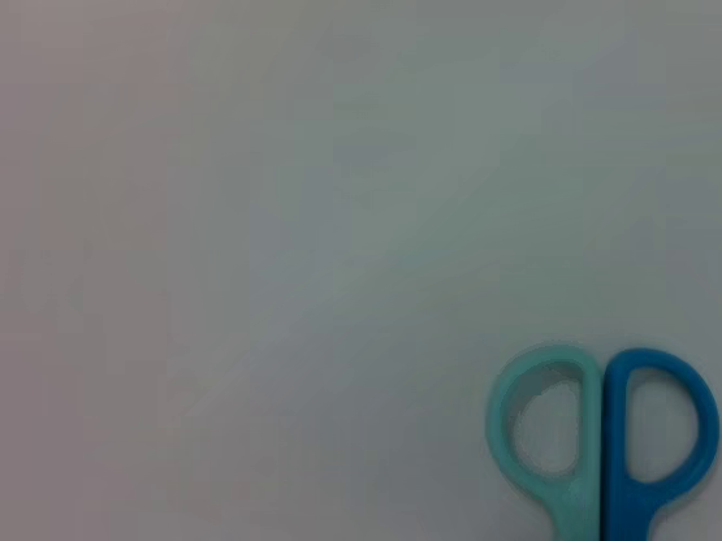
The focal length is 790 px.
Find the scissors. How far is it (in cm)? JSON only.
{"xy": [596, 502], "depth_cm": 18.6}
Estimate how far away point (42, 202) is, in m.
0.195
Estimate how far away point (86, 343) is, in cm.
19.3
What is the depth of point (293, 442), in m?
0.192
